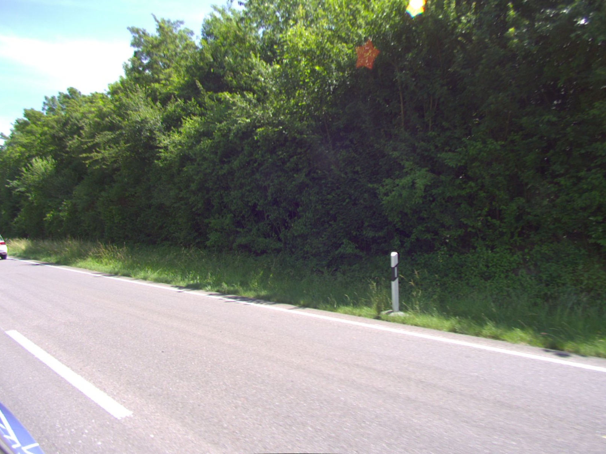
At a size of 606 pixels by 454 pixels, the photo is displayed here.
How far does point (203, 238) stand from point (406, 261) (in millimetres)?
10638

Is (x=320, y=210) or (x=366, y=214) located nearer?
(x=366, y=214)

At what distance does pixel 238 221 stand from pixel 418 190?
9.52 m

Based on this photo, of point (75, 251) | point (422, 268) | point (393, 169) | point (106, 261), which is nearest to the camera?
point (422, 268)

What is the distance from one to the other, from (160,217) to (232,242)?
6.24m

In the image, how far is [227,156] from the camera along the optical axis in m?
16.6

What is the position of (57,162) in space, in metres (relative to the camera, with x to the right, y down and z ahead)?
(-26.11, -6.66, 39.84)

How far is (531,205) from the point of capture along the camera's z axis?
9052mm

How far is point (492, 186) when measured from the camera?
10.4 metres

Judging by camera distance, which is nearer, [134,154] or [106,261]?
[106,261]

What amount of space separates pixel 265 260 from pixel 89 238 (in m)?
20.7

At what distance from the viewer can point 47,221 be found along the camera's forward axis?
31848 millimetres

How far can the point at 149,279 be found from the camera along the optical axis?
12105mm

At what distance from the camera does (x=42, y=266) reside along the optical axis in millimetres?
17485

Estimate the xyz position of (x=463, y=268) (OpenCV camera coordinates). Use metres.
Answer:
(4.12, 1.04, 9.74)

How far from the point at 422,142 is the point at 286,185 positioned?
5099 millimetres

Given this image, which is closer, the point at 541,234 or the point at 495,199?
the point at 541,234

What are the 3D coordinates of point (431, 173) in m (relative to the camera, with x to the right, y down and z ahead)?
(3.27, -1.31, 9.63)

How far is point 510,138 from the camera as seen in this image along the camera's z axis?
30.0 ft

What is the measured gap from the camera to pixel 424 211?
428 inches

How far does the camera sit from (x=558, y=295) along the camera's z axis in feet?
26.0

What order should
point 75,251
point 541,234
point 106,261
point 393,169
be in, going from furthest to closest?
point 75,251
point 106,261
point 393,169
point 541,234

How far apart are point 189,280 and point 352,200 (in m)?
5.62
